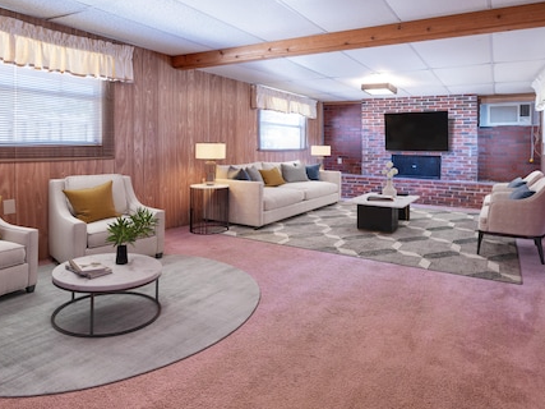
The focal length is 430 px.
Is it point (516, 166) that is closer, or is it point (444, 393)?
point (444, 393)

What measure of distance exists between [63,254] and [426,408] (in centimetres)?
344

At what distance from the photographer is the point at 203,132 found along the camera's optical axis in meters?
6.51

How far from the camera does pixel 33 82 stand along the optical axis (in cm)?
438

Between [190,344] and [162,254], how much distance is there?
217 centimetres

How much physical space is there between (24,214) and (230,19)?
107 inches

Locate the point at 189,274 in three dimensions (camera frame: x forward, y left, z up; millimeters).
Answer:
(3833, 726, -623)

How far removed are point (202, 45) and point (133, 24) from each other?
2.94 feet

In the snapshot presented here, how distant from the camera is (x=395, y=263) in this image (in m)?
4.07

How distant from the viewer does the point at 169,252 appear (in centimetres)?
468

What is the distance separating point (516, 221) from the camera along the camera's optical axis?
417 cm

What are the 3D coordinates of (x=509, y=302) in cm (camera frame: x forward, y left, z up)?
(299, -176, -73)

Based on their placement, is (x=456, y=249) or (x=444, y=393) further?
(x=456, y=249)

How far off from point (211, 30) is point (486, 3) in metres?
2.60

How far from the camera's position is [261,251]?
469cm

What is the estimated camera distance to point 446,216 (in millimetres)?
6723

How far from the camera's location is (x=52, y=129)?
15.0ft

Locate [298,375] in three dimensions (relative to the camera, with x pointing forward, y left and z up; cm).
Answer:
(209, -13, -85)

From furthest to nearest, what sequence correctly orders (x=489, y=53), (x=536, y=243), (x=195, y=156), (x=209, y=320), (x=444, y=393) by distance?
1. (x=195, y=156)
2. (x=489, y=53)
3. (x=536, y=243)
4. (x=209, y=320)
5. (x=444, y=393)

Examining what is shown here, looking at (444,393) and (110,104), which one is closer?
(444,393)

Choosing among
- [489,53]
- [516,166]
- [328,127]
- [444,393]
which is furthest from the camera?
[328,127]

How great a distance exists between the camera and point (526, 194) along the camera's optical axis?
13.8ft

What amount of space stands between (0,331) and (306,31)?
3.64m
